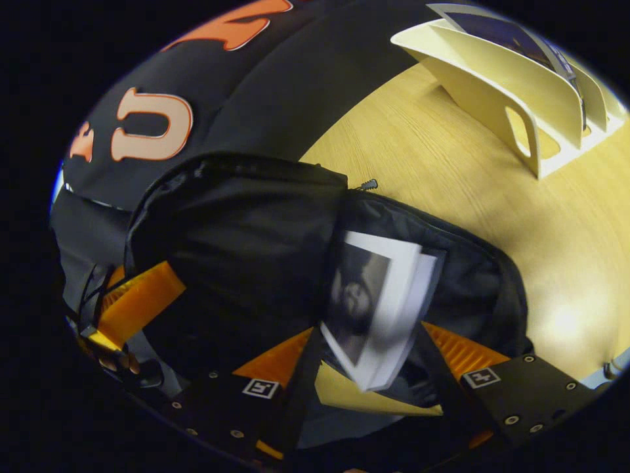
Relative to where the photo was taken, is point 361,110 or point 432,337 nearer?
point 432,337

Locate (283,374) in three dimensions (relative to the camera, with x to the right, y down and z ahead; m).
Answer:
(-0.018, 0.070, 0.077)

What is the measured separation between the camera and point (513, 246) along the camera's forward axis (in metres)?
0.15

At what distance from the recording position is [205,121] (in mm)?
431

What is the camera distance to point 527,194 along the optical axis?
5.59 inches

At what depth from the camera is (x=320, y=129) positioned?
1.868ft

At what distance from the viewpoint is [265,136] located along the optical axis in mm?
556

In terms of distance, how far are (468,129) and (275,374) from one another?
1.256 feet

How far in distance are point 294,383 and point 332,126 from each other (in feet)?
2.19

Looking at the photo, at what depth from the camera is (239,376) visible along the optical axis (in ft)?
0.22

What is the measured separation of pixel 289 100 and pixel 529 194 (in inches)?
22.03

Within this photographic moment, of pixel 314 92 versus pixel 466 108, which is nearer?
pixel 466 108

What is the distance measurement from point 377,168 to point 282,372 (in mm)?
393

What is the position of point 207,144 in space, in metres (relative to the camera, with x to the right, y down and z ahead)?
(-0.338, -0.307, 0.515)

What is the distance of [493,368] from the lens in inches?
1.79

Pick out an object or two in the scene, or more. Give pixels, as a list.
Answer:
- blurred book (378, 306)

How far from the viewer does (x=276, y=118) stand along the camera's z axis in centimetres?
49.5
